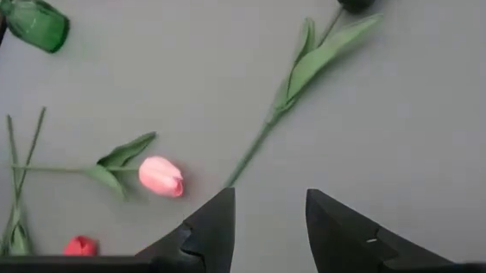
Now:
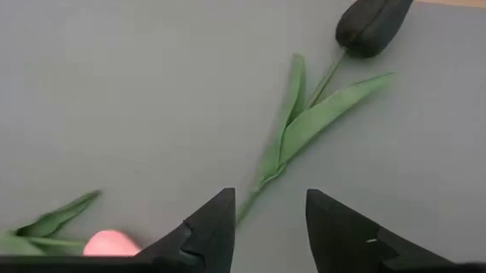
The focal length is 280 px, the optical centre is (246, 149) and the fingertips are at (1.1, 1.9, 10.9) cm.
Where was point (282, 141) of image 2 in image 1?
[291, 78]
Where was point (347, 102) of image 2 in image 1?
[342, 42]
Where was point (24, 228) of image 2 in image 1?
[103, 159]
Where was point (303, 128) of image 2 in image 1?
[306, 65]
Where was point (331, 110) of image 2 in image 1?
[329, 48]
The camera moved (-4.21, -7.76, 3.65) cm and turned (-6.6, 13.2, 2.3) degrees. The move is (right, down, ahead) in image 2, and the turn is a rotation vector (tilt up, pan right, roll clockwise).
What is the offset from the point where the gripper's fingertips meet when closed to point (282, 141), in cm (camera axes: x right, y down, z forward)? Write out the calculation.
Match in image 1: (291, 78)
Lens distortion: small
With the camera's turn undone = (291, 78) rotated by (6.6, -13.2, -2.3) degrees = (223, 43)
Shift in y = 43 - 141 = -98 px
Pixels from centre = 43 - 149 = -106 px
Depth = (focal length * move down - pixels from centre * move ahead) / shift = (280 * (-7.76) - (-106) * 3.65) / (-98) = (-2172.8 - (-386.9)) / (-98) = -1785.9 / (-98) = 18.2 cm
Right of the camera = (x - centre x) * depth / focal length = (282 - 246) * 18.2 / 280 = 2.3 cm
Down from the camera = (y - centre y) * depth / focal length = (141 - 149) * 18.2 / 280 = -0.5 cm
From the fingertips = (right, down, depth) - fingertips = (2.3, -0.5, 18.2) - (1.1, 1.9, 10.9) = (1.2, -2.4, 7.3) cm
If I closed now, would that point be between the fingertips? no
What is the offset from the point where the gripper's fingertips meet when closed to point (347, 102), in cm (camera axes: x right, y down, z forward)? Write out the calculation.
Match in image 1: (342, 42)
Lens distortion: small
With the camera's turn undone = (342, 42) rotated by (6.6, -13.2, -2.3) degrees = (272, 7)
Shift in y = 7 - 102 = -95 px
Pixels from centre = 7 - 149 = -142 px
Depth = (focal length * move down - pixels from centre * move ahead) / shift = (280 * (-7.76) - (-142) * 3.65) / (-95) = (-2172.8 - (-518.3)) / (-95) = -1654.5 / (-95) = 17.4 cm
Right of the camera = (x - centre x) * depth / focal length = (347 - 246) * 17.4 / 280 = 6.3 cm
Down from the camera = (y - centre y) * depth / focal length = (102 - 149) * 17.4 / 280 = -2.9 cm
From the fingertips = (right, down, depth) - fingertips = (6.3, -2.9, 17.4) - (1.1, 1.9, 10.9) = (5.2, -4.8, 6.5) cm
If I closed now, would that point be between the fingertips? no
